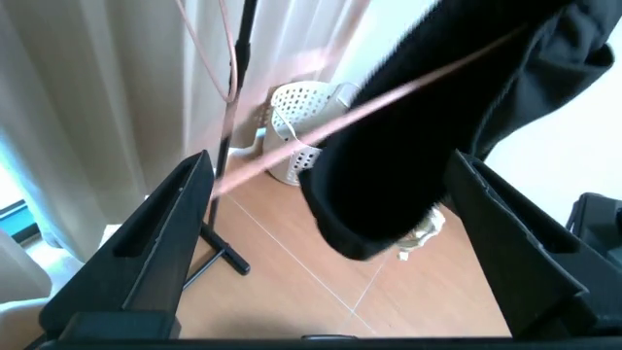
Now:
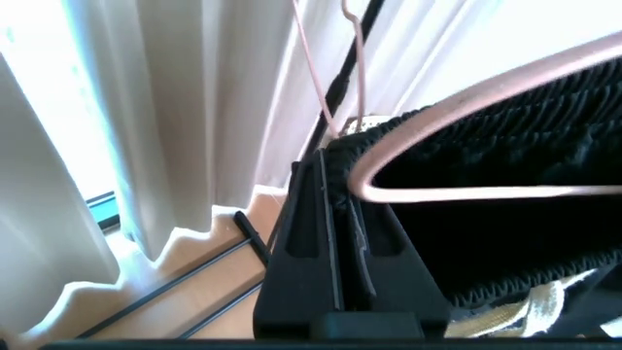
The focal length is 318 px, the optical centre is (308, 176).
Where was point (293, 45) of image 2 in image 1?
[194, 16]
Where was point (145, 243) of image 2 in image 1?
[73, 246]
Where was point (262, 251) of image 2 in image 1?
[205, 232]
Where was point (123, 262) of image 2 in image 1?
[53, 271]
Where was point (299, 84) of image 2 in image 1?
[209, 57]
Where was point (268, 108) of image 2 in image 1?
[180, 86]
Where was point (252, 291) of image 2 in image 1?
[201, 272]
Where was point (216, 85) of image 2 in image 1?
[116, 67]
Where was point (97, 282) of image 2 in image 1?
[26, 299]
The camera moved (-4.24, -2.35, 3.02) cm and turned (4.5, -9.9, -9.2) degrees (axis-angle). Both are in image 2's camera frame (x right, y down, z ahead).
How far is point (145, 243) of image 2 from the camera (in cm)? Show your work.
Same point in image 1: (73, 246)
Lens distortion: small
With the camera's turn undone = (73, 246) rotated by (-4.5, 9.9, 9.2) degrees = (137, 233)
Disparity in y = 233 - 243 = -10 px
Pixels from centre = 233 - 176 = 57 px
Depth = (focal length × move down - pixels from centre × move ahead) / disparity = (318 × (-2.35) - 57 × 3.02) / (-10) = (-747.3 - 172.14) / (-10) = -919.44 / (-10) = 91.9 cm
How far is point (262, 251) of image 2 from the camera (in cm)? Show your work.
Same point in image 1: (205, 232)
Lens distortion: small
With the camera's turn undone = (205, 232) rotated by (-4.5, 9.9, 9.2) degrees = (253, 243)
Disparity in x = 253 - 262 = -9 px, too small to triangulate
Depth by eye ≈ 117.8 cm
